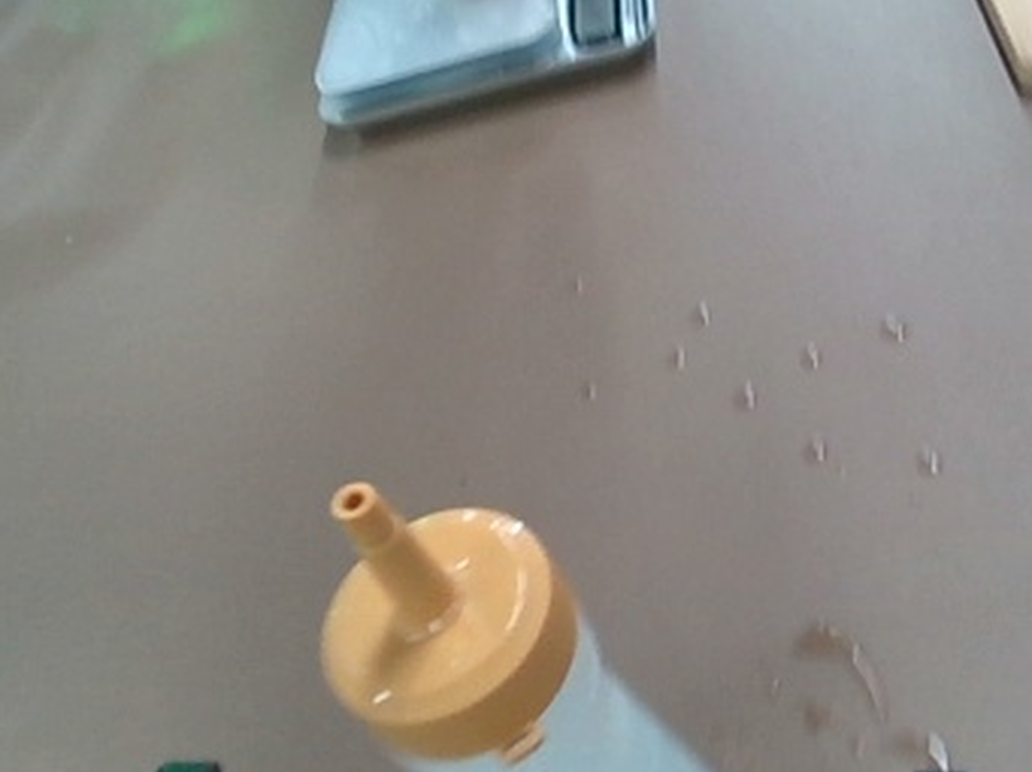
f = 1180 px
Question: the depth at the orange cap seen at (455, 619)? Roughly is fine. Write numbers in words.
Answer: Ten inches

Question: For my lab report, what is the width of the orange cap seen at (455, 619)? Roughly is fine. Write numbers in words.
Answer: Two inches

